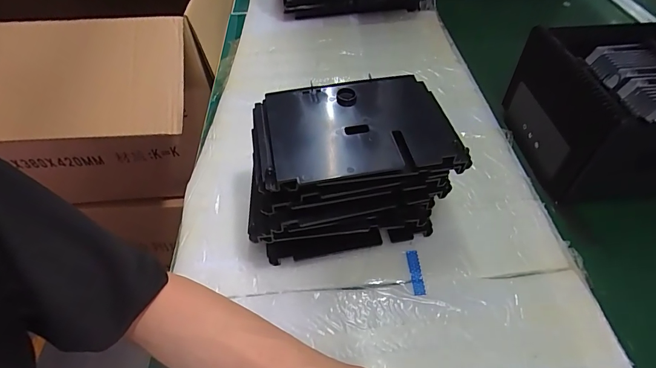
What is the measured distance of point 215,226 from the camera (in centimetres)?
44.2

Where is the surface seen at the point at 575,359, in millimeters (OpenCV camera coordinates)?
(217, 154, 320)

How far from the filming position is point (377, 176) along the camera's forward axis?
327 mm

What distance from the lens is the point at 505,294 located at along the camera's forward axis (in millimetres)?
364

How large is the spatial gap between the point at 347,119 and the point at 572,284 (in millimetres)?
281

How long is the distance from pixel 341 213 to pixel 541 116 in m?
0.31

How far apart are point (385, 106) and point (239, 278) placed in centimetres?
23.7

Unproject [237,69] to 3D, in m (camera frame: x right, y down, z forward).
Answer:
(-0.159, -0.201, 0.653)

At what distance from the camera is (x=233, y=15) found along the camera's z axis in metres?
0.83

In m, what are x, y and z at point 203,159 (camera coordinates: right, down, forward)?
(-0.173, -0.034, 0.521)

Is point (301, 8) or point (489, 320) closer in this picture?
point (489, 320)

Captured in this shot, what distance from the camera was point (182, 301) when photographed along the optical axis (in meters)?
0.33

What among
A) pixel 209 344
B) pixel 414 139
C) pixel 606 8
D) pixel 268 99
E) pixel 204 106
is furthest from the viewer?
pixel 606 8

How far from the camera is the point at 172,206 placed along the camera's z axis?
2.924 ft

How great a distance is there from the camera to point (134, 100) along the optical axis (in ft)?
1.94

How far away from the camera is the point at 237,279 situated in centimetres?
39.8

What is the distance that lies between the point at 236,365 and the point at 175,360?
0.06 meters

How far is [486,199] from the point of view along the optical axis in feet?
1.42

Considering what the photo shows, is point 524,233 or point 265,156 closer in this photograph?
point 265,156

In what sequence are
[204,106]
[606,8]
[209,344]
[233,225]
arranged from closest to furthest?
[209,344] < [233,225] < [204,106] < [606,8]

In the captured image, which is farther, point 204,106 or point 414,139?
point 204,106

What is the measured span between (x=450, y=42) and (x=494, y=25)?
1.198 feet

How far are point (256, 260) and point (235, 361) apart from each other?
124 millimetres
